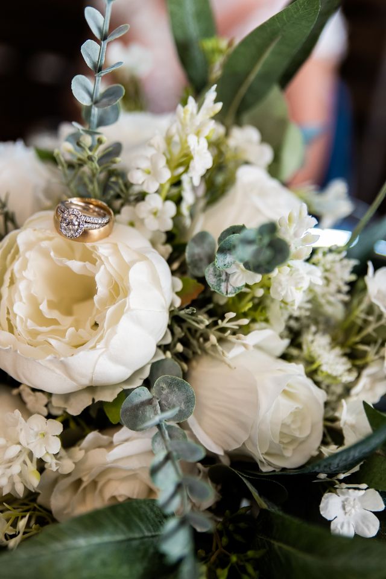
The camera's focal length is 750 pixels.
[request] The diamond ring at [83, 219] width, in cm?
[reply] 2.2cm
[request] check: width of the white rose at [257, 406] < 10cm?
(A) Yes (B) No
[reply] A
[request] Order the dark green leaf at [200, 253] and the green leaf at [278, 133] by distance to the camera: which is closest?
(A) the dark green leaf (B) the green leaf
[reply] A
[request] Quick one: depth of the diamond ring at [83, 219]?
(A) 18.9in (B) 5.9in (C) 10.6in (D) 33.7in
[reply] C
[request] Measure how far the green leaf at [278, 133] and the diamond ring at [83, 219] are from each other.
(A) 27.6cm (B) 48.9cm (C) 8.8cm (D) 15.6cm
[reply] D
